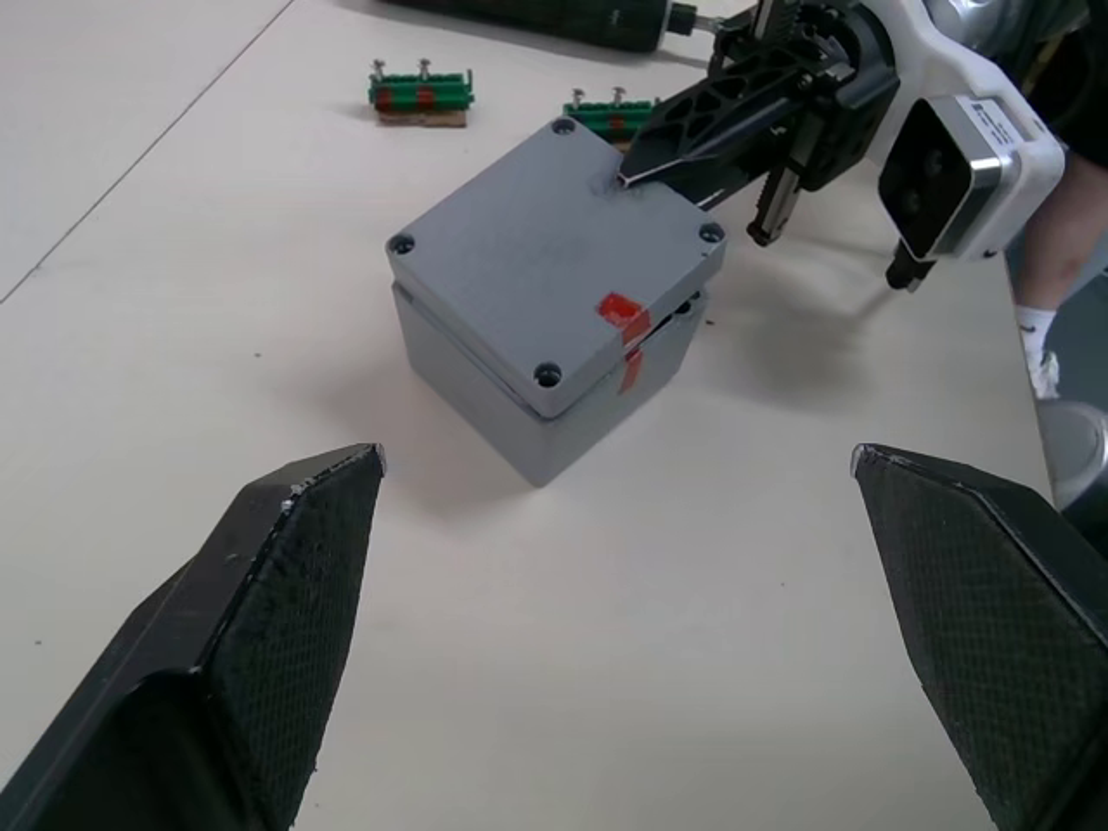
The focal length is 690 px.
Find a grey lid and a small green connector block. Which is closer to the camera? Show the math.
Grey lid: pixel (516, 258), depth ≈ 19.3 cm
Small green connector block: pixel (425, 99), depth ≈ 31.6 cm
Compare the depths: 19.3 < 31.6
Answer: grey lid
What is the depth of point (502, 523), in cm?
22.0
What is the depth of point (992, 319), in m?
0.29
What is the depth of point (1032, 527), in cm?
6.8
